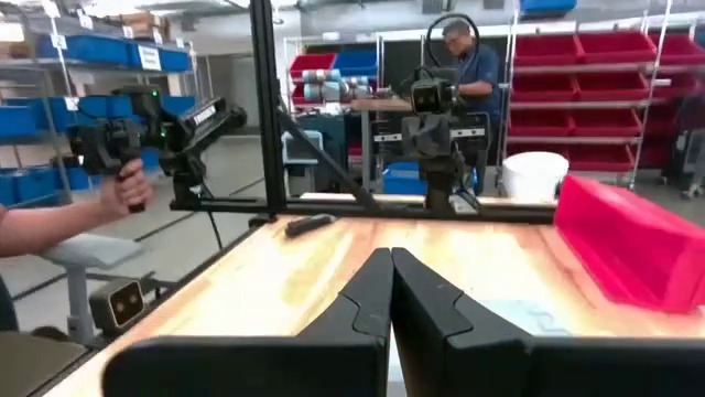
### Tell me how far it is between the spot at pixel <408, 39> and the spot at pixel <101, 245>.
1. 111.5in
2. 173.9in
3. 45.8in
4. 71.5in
2. 173.9in

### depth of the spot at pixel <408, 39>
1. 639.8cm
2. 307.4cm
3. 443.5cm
3. 443.5cm

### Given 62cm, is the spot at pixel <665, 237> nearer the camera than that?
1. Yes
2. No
1. Yes

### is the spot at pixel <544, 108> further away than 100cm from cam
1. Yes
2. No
1. Yes

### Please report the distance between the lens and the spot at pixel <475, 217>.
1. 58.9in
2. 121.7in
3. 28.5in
3. 28.5in

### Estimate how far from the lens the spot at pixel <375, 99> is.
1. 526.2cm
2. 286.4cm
2. 286.4cm

